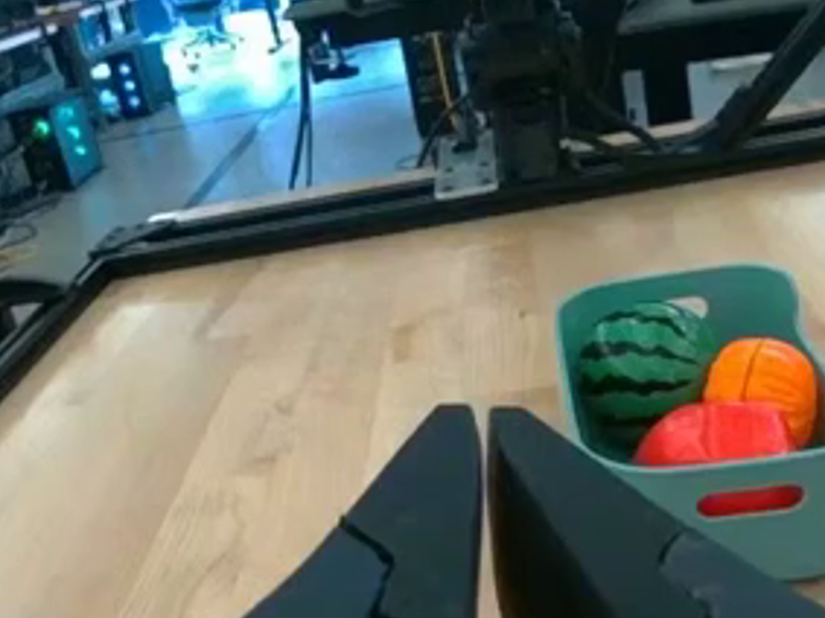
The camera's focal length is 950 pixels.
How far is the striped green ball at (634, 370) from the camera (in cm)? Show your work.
Real span: about 5.9 cm
Edge pixels: (585, 404), (703, 323)
Span in the image = sqrt((703 - 585)^2 + (404 - 323)^2) = 143 px
Depth = focal length * real span / span in the image = 950 * 5.9 / 143 = 39.2 cm
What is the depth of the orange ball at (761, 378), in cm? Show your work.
Real span: about 4.0 cm
Edge pixels: (717, 356), (818, 408)
Span in the image = sqrt((818 - 717)^2 + (408 - 356)^2) = 114 px
Depth = focal length * real span / span in the image = 950 * 4.0 / 114 = 33.3 cm
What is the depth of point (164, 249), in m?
0.795
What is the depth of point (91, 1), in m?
4.615
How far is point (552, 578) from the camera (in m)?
0.079
